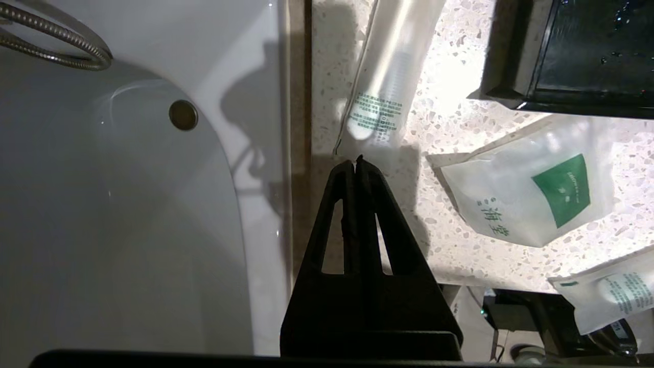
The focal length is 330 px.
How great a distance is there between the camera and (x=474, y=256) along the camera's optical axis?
0.212 metres

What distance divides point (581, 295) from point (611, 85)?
12.1 cm

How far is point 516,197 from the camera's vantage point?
164 mm

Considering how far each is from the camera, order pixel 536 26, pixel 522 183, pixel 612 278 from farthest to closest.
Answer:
1. pixel 612 278
2. pixel 522 183
3. pixel 536 26

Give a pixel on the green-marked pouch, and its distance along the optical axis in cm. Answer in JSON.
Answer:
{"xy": [536, 200], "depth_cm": 16.4}

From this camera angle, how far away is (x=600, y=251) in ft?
0.657

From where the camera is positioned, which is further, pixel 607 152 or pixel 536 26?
pixel 607 152

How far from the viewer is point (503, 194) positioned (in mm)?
165

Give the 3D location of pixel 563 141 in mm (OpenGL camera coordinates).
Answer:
(120, 24, -171)

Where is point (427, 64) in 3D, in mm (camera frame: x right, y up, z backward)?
(52, 67, -180)

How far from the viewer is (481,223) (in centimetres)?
17.9

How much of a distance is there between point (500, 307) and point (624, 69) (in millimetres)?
982

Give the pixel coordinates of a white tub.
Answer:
(102, 204)

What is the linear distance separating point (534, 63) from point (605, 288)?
147 millimetres

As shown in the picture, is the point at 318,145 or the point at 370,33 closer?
the point at 370,33

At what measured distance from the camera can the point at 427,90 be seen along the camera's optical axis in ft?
0.605

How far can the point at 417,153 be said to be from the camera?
0.642 ft

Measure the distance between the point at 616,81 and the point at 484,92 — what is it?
0.061 meters

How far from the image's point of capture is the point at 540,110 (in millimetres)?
138
